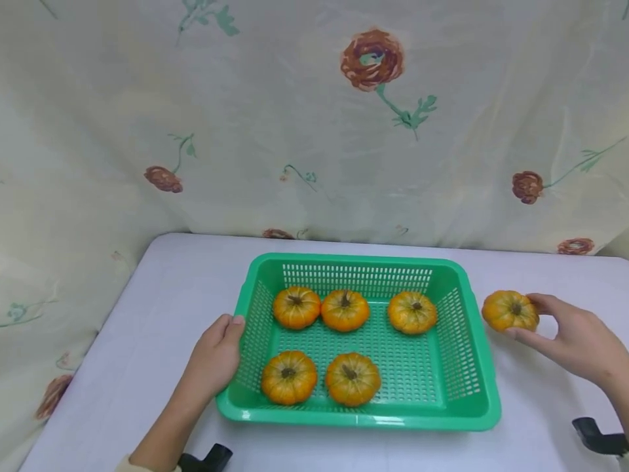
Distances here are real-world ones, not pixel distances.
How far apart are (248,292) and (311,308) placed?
4.26 inches

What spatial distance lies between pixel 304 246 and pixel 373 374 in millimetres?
316

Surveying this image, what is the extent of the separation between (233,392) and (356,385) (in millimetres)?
163

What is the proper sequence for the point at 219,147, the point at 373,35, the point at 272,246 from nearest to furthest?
the point at 373,35 < the point at 219,147 < the point at 272,246

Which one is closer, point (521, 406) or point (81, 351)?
point (521, 406)

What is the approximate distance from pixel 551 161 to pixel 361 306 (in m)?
0.371

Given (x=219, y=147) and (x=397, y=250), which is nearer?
(x=219, y=147)

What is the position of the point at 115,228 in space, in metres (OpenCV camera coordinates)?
(-0.346, -0.014, 0.608)

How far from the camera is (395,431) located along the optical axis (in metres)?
0.459

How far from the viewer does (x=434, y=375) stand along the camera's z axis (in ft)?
1.663

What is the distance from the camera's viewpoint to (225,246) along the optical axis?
70.8 centimetres

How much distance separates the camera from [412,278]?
23.30 inches

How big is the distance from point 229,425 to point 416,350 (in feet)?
0.998

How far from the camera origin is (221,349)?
1.383 feet

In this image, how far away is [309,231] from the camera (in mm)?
706

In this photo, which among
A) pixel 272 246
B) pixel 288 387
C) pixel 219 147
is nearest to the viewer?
pixel 288 387

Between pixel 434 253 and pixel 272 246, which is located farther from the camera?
pixel 272 246

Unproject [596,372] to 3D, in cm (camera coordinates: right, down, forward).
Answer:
(32.4, 17.4, 36.2)

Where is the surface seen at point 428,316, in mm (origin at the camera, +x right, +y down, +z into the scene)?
(182, 144, 523)

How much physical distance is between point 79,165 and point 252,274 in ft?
0.992

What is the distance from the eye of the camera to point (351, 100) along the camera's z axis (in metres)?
0.423

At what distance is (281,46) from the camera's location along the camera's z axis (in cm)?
37.5

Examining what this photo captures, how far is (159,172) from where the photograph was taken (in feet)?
1.841
